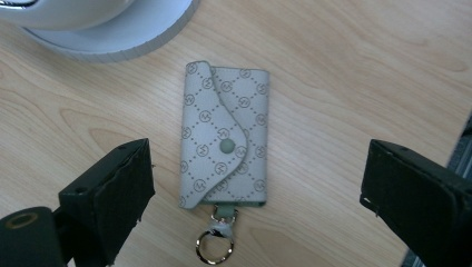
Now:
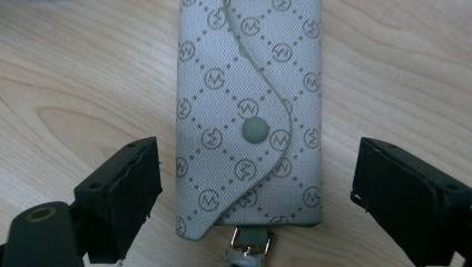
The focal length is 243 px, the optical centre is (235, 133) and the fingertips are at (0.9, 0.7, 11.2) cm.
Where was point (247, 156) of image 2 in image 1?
[222, 160]
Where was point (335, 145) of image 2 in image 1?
[277, 157]
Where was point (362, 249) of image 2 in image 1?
[294, 223]
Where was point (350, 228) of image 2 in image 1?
[286, 209]
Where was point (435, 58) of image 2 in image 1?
[338, 106]
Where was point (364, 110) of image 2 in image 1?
[295, 136]
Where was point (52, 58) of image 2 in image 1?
[101, 97]
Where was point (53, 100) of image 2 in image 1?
[100, 124]
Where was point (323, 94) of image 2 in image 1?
[270, 125]
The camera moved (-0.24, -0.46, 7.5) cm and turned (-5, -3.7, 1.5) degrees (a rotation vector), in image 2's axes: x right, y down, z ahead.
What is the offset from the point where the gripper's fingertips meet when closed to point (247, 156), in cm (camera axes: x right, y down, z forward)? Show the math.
Same point in image 1: (222, 160)
Lens distortion: small
Without the rotation = (222, 160) rotated by (5, 3.7, -1.5) degrees = (238, 139)
Disparity in y = 139 - 156 = -17 px
Pixels from centre = 139 - 133 = 6 px
Depth = (focal length * move down - pixels from centre * move ahead) / disparity = (243 * (-0.46) - 6 * 7.5) / (-17) = (-111.78 - 45) / (-17) = -156.78 / (-17) = 9.2 cm
Right of the camera = (x - centre x) * depth / focal length = (247 - 235) * 9.2 / 243 = 0.5 cm
Down from the camera = (y - centre y) * depth / focal length = (156 - 133) * 9.2 / 243 = 0.9 cm
Offset = (right, down, depth) - fingertips = (0.5, 0.9, 9.2) - (0.9, 0.7, 11.2) = (-0.4, 0.2, -2.0) cm
Between the fingers? yes
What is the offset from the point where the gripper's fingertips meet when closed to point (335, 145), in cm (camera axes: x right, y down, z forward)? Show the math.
Same point in image 1: (277, 157)
Lens distortion: small
Without the rotation = (277, 157) rotated by (5, 3.7, -1.5) degrees = (293, 135)
Disparity in x = 293 - 335 = -42 px
Pixels from centre = 293 - 235 = 58 px
Depth = (focal length * move right - pixels from centre * move ahead) / disparity = (243 * (-0.24) - 58 * 7.5) / (-42) = (-58.32 - 435) / (-42) = -493.32 / (-42) = 11.7 cm
Right of the camera = (x - centre x) * depth / focal length = (335 - 235) * 11.7 / 243 = 4.8 cm
Down from the camera = (y - centre y) * depth / focal length = (145 - 133) * 11.7 / 243 = 0.6 cm
Offset = (right, down, depth) - fingertips = (4.8, 0.6, 11.7) - (0.9, 0.7, 11.2) = (3.9, -0.1, 0.5) cm
Between the fingers? maybe
